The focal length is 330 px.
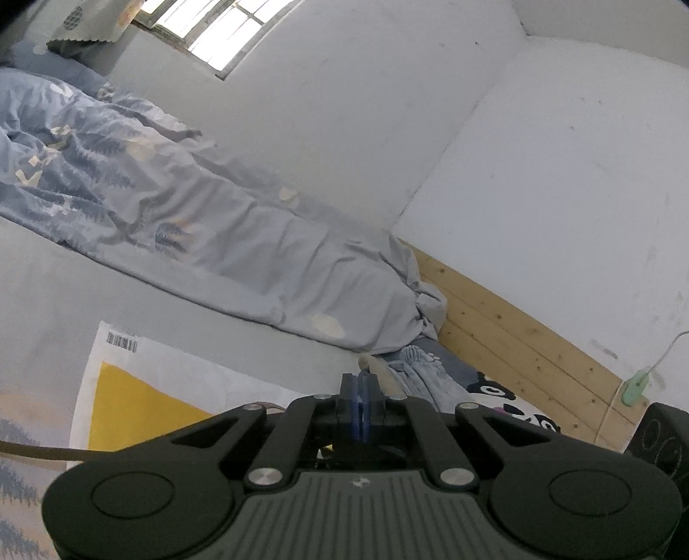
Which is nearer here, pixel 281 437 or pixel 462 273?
pixel 281 437

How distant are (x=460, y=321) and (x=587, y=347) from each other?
0.527 m

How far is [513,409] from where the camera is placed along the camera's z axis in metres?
0.729

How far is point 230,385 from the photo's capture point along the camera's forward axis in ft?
1.149

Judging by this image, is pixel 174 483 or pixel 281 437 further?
pixel 281 437

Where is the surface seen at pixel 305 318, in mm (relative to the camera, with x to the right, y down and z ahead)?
(-101, 99, 838)

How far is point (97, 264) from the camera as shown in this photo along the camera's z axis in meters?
0.390

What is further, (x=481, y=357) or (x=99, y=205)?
(x=481, y=357)

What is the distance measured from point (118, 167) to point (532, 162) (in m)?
1.635

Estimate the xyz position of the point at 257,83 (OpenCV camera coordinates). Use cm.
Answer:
(-36.0, -80.0, 111.6)

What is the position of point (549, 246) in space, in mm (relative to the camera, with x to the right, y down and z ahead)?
(834, -152, 1144)

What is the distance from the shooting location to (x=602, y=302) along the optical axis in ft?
3.026

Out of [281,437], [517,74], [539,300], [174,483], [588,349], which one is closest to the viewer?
[174,483]

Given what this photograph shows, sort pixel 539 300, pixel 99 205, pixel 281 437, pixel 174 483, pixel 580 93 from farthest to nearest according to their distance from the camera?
pixel 580 93 → pixel 539 300 → pixel 99 205 → pixel 281 437 → pixel 174 483

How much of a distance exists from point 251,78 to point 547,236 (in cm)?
137.0

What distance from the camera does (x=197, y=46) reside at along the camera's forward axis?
99.1 cm

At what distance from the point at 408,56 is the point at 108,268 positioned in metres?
1.622

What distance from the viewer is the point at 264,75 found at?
3.651ft

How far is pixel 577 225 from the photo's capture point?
1.089 metres

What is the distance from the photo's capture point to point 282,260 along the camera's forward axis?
88.8cm

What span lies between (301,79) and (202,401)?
133.0 cm

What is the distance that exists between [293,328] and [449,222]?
1088 mm

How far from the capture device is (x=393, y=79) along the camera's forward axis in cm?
138.2
